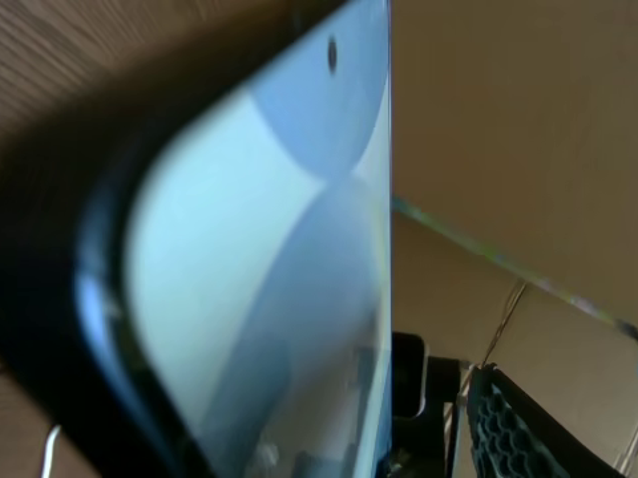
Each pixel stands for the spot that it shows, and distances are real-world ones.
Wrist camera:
The distance separating the point at (172, 31) and the point at (460, 219) is roughly 0.63 m.
In this photo, of the point at (489, 182) and the point at (0, 125), the more distant one is the point at (489, 182).
Taking depth into account, the point at (594, 57) and the point at (634, 333) are 0.70 m apart.
The scene depth at the point at (491, 355) is 0.87 m.
